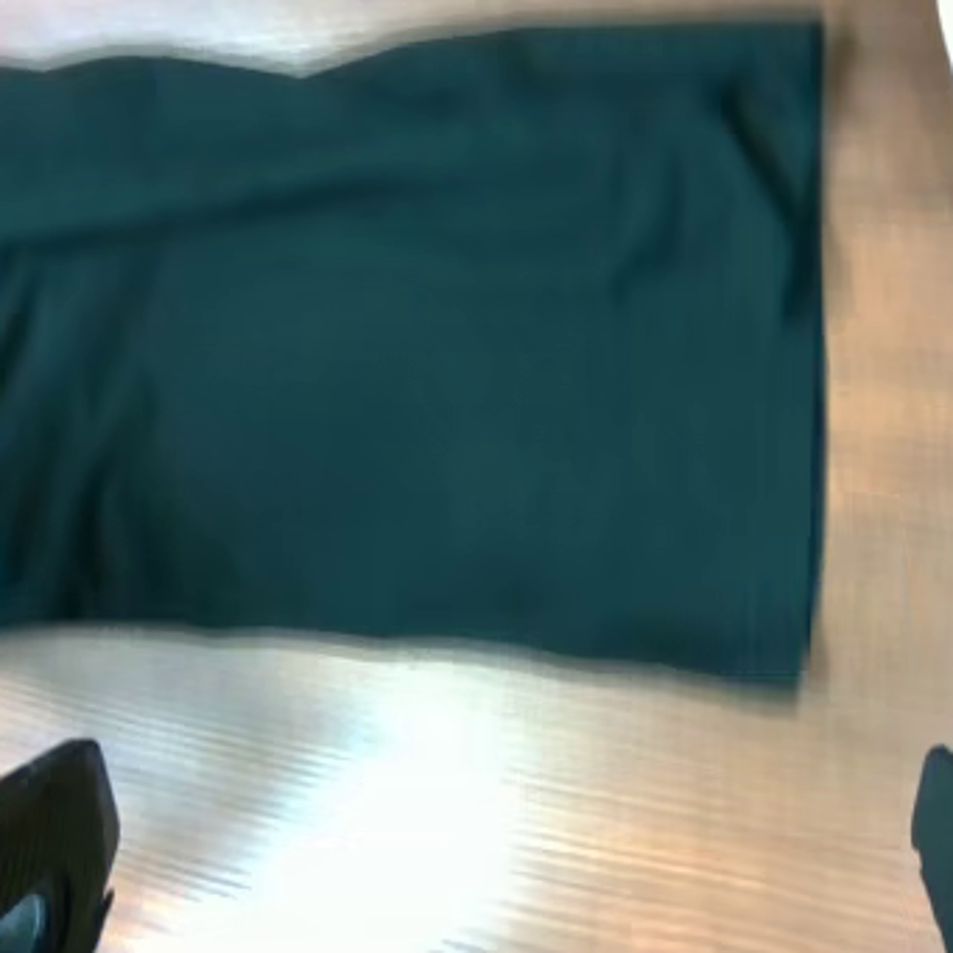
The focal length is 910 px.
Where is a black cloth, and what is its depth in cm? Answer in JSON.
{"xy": [185, 342], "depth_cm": 39.7}
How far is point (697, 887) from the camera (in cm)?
35.3
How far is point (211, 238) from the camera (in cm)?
38.7
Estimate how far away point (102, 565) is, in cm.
42.3
